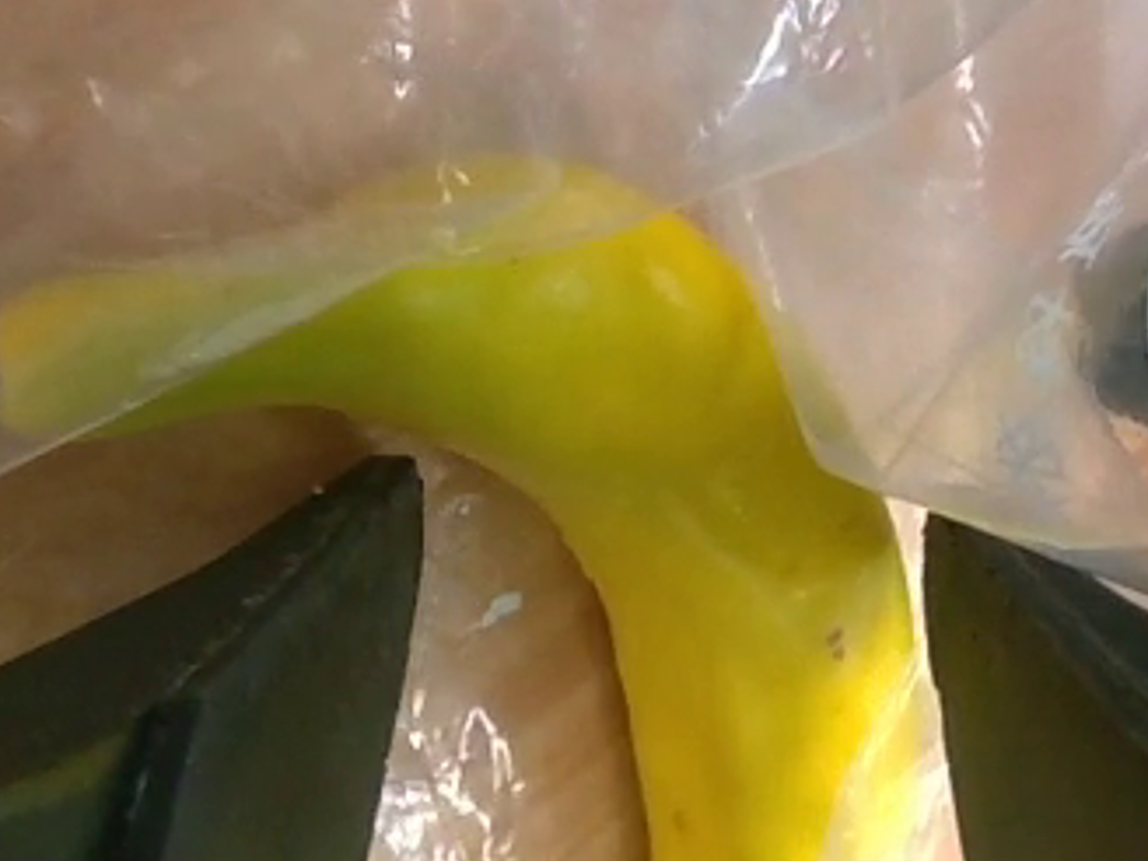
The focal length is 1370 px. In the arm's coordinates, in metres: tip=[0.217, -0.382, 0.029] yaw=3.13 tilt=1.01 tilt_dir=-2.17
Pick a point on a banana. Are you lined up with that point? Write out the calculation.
Banana: pixel (582, 344)
Spot straight below the gripper: (662, 508)
Error right in the image ≈ -0.015 m
Error up in the image ≈ 0.019 m
Image right, in the arm's axes = (cos(yaw), sin(yaw)) = (cos(3.13), sin(3.13)) = (-1.000, 0.012)
Image up, in the arm's axes = (-sin(yaw), cos(yaw)) = (-0.012, -1.000)
Move = error right * image right + error up * image up = -0.015 * (-1.000, 0.012) + 0.019 * (-0.012, -1.000) = (0.015, -0.019) m
Goal = tip + move = (0.217, -0.382) + (0.015, -0.019) = (0.232, -0.401) m
Length of the move = sqrt(0.015^2 + (-0.019)^2) = 0.024 m
Lined up (within 0.02 m)? 0.024 >= 0.02, so no
